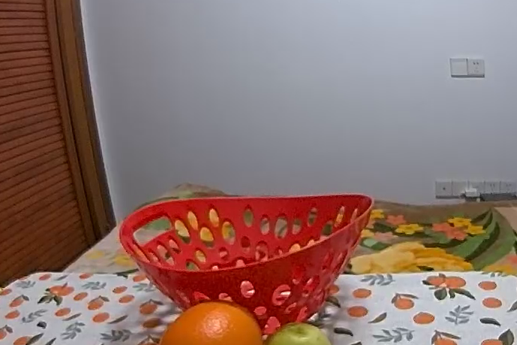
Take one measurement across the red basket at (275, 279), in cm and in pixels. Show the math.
Actual span ≈ 17.5 cm
Edges: (140, 266), (346, 262)
Span in pixels = √((346 − 140)² + (266 − 262)²) = 206 px
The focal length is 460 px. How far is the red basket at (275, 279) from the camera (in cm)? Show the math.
Distance = focal length × actual span / span in pixels = 460 × 17.5 / 206 = 39.1 cm
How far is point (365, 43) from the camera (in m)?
2.051
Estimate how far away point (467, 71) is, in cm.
199.6
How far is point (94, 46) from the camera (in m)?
2.292
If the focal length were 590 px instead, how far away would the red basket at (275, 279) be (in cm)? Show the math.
Distance = focal length × actual span / span in pixels = 590 × 17.5 / 206 = 50.1 cm
